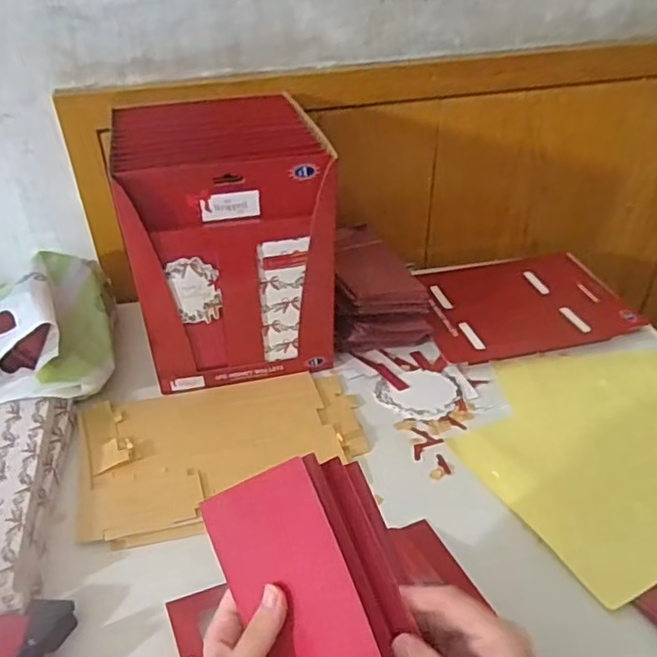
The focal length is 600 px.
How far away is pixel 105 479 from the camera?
55.4 centimetres

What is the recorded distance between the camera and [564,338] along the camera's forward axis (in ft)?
2.461

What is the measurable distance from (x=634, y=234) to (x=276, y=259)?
0.651 metres

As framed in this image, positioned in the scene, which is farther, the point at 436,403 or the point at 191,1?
the point at 191,1

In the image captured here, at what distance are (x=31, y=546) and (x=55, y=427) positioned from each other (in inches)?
5.95

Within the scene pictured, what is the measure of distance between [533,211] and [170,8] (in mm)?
549

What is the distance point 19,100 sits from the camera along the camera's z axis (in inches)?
29.08

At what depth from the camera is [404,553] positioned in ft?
1.542

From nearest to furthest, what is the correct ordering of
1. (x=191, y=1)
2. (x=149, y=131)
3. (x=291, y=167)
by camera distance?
(x=291, y=167) → (x=149, y=131) → (x=191, y=1)

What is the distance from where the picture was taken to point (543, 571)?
471 mm

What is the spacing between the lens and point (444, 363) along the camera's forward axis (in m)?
0.714

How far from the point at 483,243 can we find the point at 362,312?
33.2cm

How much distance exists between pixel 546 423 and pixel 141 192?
457 millimetres

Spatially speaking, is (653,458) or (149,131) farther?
(149,131)

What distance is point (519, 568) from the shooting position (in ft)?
1.558

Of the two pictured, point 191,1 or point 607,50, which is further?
point 607,50

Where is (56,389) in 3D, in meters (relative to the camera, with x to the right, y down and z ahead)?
(-0.262, 0.062, 0.562)

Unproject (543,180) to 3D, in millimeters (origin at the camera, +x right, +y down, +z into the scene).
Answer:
(300, -194, 918)

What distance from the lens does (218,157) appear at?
0.589 m

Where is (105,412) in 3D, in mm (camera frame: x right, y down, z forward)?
(-244, 96, 636)

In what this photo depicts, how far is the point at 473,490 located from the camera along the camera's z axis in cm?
54.8

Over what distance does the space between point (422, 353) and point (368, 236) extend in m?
0.206

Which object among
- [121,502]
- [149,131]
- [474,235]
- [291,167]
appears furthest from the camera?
[474,235]
